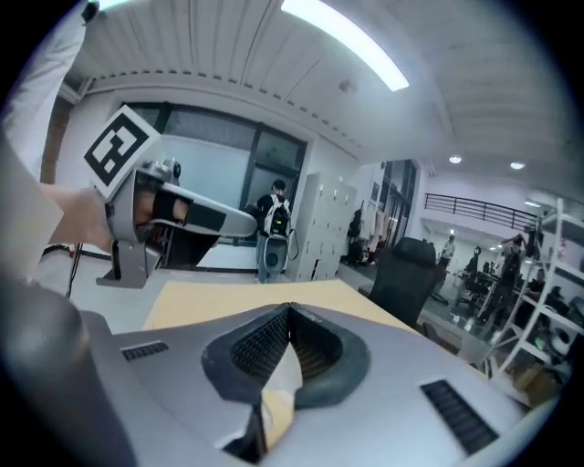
Q1. The spot at (239, 167) is how far from the camera in feet?
A1. Around 7 feet

Q2. camera distance: the spot at (360, 208) less than the spot at (283, 167)? Reply YES or NO.
A2. NO

Q3. How far is the spot at (213, 191) from where the picture was taken in feet?
A3. Around 7 feet

Q4. quick q: the spot at (319, 206) farther from cam than the spot at (369, 255)? Reply YES or NO.
A4. NO

Q5. Give the depth of the spot at (336, 253) relative to the camera. Report lengths in feet.
A5. Around 8 feet

